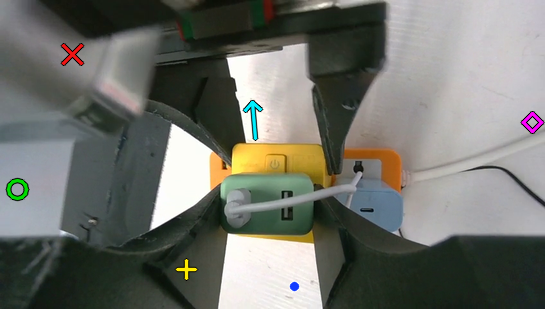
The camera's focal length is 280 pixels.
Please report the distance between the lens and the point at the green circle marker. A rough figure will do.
The point at the green circle marker sits 0.36 m from the camera.
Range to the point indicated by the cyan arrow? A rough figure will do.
Along the camera's viewing axis, the point indicated by the cyan arrow is 0.26 m out.
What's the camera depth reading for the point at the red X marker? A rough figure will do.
The point at the red X marker is at a depth of 0.06 m.
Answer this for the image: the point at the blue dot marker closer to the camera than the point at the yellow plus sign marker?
No
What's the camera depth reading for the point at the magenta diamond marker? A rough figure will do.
From where the picture was taken, the point at the magenta diamond marker is about 0.20 m away.
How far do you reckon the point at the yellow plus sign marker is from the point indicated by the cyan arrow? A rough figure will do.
The point indicated by the cyan arrow lies at a distance from the point at the yellow plus sign marker of about 0.21 m.
